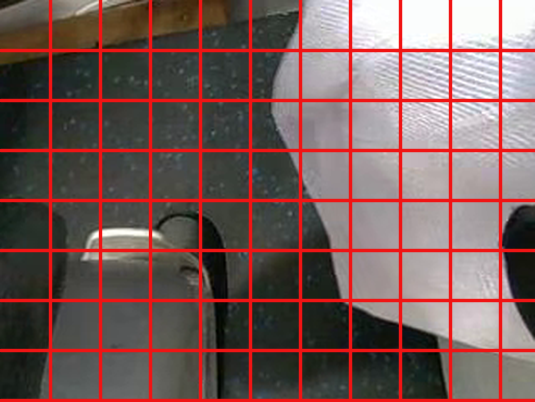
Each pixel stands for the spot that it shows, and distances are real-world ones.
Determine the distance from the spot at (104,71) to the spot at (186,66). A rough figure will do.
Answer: about 8 centimetres
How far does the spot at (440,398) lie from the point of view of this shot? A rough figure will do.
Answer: about 62 centimetres
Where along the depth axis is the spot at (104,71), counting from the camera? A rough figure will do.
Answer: about 61 centimetres
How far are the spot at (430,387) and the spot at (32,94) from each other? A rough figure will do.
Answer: about 45 centimetres
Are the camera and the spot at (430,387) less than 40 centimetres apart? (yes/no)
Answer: no
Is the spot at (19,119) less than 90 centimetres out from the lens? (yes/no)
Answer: yes
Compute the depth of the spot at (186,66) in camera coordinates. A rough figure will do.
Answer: about 61 centimetres
